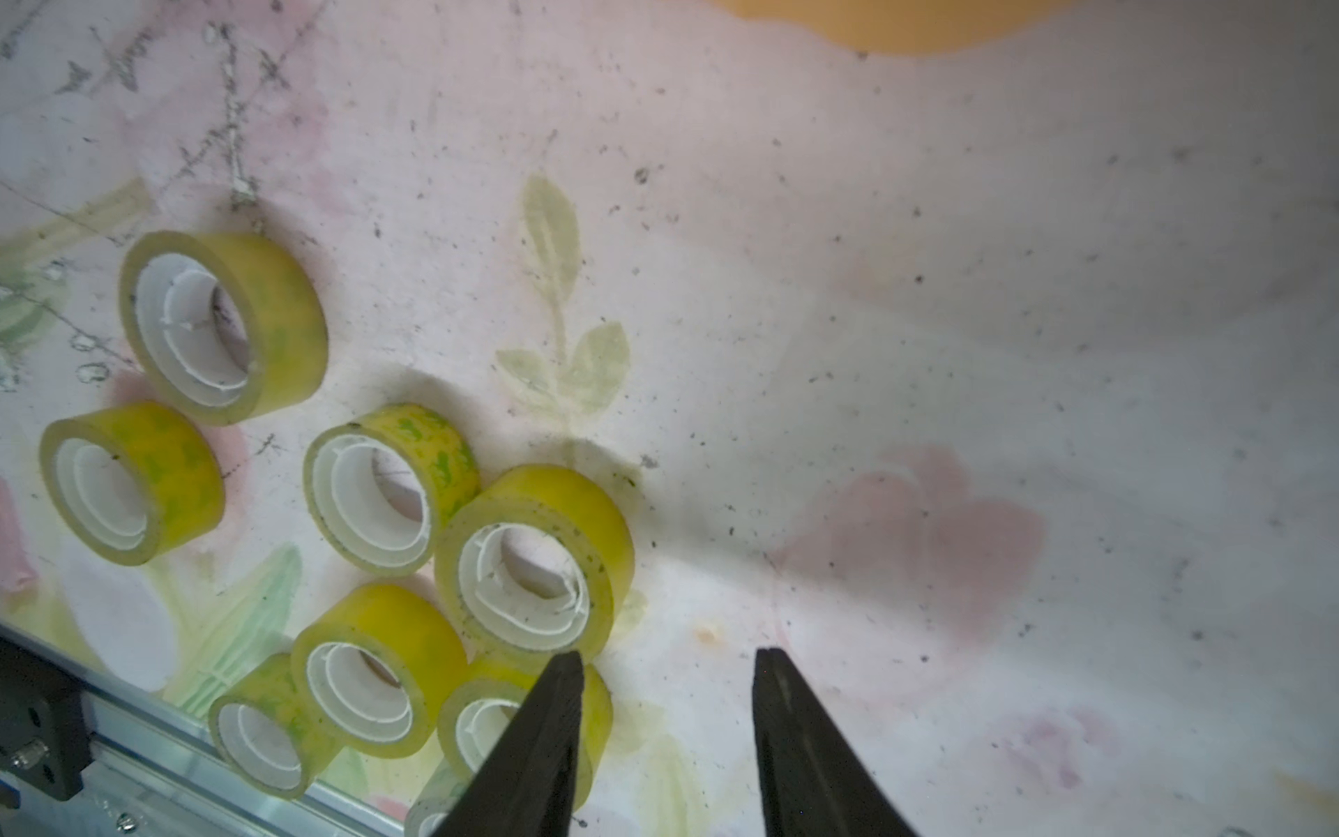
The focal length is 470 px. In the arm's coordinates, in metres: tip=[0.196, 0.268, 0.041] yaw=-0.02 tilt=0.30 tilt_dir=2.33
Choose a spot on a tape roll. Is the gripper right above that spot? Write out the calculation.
Tape roll: at (220, 388)
Spot straight below the gripper: (690, 584)
Offset right in the image ≈ -0.126 m
Offset up in the image ≈ 0.046 m
Image right, in the arm's axes = (cos(yaw), sin(yaw)) = (cos(-0.02), sin(-0.02)) = (1.000, -0.020)
Image up, in the arm's axes = (-sin(yaw), cos(yaw)) = (0.020, 1.000)
Move = offset right × image right + offset up × image up = -0.126 × (1.000, -0.020) + 0.046 × (0.020, 1.000) = (-0.125, 0.049) m
Goal = tip + move = (0.196, 0.268) + (-0.125, 0.049) = (0.071, 0.317) m
Length of the move = √((-0.125)² + 0.049²) = 0.134 m
Lined up (within 0.02 m)? 0.134 ≥ 0.02, so no
